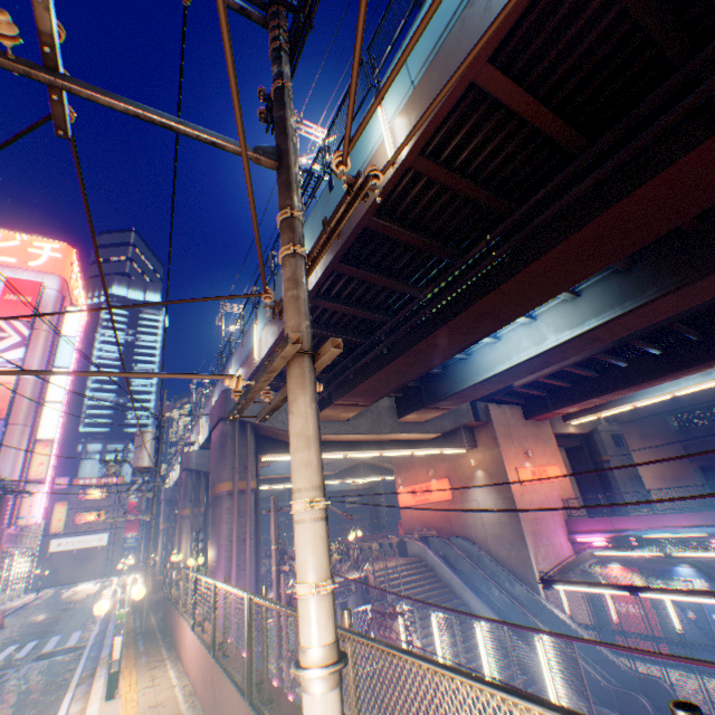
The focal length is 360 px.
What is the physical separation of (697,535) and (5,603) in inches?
1855

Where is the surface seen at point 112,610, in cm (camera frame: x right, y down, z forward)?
(-1425, 1471, 2078)

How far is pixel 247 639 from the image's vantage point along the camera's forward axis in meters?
4.80

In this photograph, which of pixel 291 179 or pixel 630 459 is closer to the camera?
pixel 291 179

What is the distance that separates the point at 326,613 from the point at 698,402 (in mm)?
45941

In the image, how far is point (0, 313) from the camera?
31.6 meters

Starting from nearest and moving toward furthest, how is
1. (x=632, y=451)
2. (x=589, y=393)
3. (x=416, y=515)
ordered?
(x=589, y=393) → (x=416, y=515) → (x=632, y=451)

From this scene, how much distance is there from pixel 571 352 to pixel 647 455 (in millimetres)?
33226

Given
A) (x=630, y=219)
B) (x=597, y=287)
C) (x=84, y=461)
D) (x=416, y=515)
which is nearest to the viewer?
(x=630, y=219)

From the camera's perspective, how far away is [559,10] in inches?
213

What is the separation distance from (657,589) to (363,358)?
10.6 meters

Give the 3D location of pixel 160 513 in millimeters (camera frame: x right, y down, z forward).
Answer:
(-35541, 28091, 64438)

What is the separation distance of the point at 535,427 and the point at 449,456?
6651 millimetres

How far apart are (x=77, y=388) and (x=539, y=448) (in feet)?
297

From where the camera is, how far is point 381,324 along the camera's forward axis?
13.4 metres

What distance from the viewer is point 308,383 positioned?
2.43m

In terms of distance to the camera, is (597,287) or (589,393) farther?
(589,393)

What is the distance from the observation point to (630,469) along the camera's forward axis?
43.6m

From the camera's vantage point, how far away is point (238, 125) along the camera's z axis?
2.05 meters

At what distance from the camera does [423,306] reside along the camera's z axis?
1141 centimetres

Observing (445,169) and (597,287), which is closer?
(445,169)

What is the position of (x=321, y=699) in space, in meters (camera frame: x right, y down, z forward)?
(-0.18, 1.68, 1.75)

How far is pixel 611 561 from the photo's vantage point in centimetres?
2116
